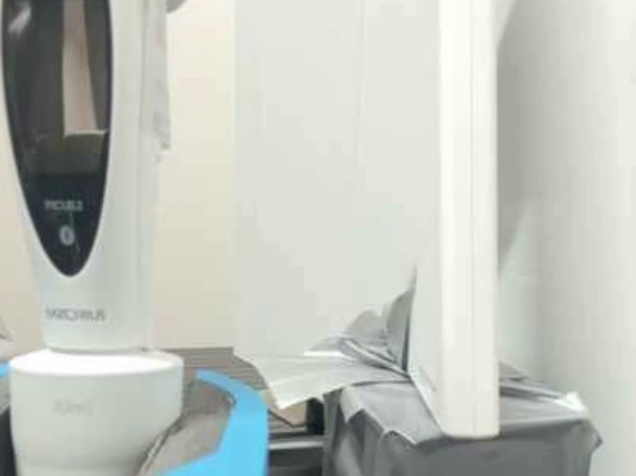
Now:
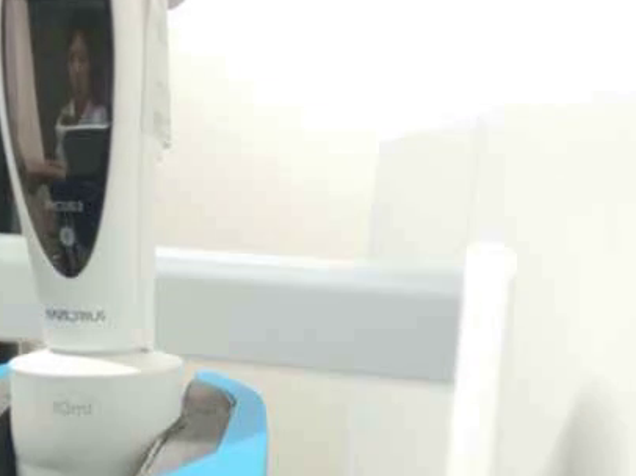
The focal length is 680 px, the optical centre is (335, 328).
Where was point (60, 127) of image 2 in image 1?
moved
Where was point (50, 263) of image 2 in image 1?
moved
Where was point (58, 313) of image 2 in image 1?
moved
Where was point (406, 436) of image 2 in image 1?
[306, 59]
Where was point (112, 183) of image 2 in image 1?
moved
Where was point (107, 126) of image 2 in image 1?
moved
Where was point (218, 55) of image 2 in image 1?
out of view
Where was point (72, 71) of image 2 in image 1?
moved
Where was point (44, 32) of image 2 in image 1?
moved
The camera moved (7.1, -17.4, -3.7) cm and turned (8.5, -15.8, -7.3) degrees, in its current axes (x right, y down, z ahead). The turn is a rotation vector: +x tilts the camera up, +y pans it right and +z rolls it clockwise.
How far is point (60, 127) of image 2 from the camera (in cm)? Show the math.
In image 1: it moved, so can't triangulate
Estimated depth ≈ 10.3 cm
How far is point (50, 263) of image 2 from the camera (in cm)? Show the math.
In image 1: it moved, so can't triangulate
Estimated depth ≈ 10.8 cm
